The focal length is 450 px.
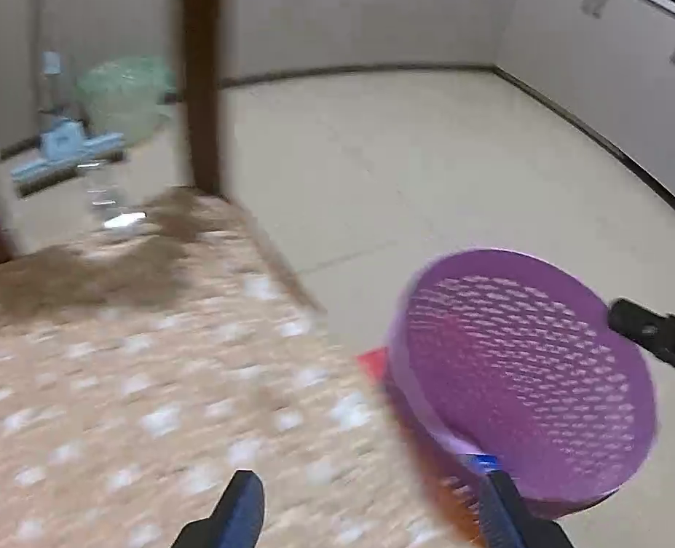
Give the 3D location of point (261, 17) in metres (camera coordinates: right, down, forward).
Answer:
(-0.266, -0.877, 1.323)

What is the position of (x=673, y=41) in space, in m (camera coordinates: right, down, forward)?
(1.235, -1.000, 1.201)

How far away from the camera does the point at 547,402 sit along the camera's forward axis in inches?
15.56

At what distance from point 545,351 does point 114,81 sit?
4.263 ft

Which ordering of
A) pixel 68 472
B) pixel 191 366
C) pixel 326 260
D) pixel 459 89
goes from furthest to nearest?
1. pixel 459 89
2. pixel 326 260
3. pixel 191 366
4. pixel 68 472

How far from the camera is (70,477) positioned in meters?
0.197

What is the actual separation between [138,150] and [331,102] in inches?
27.32

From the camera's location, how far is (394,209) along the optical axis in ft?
3.698

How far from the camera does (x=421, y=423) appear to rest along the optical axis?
248 millimetres

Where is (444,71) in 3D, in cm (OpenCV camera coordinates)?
(49.2, -101.3, 200.0)

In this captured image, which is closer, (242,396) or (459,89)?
(242,396)

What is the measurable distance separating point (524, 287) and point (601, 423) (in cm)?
14.3

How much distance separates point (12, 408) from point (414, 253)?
2.932 ft

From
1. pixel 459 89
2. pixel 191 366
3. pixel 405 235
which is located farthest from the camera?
pixel 459 89

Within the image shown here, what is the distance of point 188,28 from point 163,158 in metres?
1.106

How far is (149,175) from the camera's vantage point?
3.730 feet

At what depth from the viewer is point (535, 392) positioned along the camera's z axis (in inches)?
15.90

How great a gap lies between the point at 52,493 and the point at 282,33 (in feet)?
5.116

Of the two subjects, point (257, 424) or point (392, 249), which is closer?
point (257, 424)

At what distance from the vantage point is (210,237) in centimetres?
29.5

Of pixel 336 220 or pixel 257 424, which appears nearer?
pixel 257 424

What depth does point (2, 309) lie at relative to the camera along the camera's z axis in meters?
0.235

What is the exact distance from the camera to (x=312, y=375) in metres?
0.253
